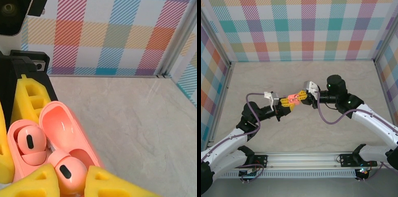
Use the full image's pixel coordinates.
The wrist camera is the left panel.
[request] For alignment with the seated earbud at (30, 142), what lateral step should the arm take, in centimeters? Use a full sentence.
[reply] I need to move sideways to line up with the seated earbud at (30, 142), and the move is 2.1 centimeters left.
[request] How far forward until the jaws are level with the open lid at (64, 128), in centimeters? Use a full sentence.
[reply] The axial distance from the jaws to the open lid at (64, 128) is 2.7 centimeters.
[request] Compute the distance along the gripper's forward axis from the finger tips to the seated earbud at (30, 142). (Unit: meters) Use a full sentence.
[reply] Measured along the approach axis, the fingertips are short of the seated earbud at (30, 142) by 0.015 meters.
